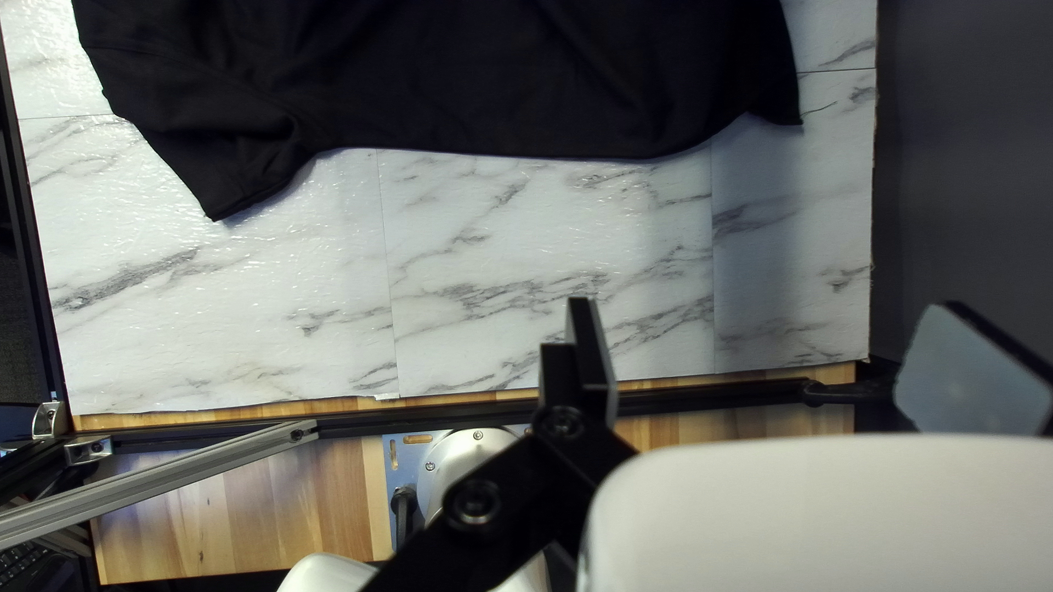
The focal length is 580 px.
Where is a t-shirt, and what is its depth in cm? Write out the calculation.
Pixel: (473, 77)
Edge pixels: (112, 110), (798, 110)
Size in pixels = 798 - 112 = 686 px
True size ~ 60.3 cm
Depth = focal length * true size / size in pixels = 580 * 60.3 / 686 = 51.0 cm
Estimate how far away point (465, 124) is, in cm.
52.2
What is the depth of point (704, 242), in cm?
55.0
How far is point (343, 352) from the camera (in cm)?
55.0
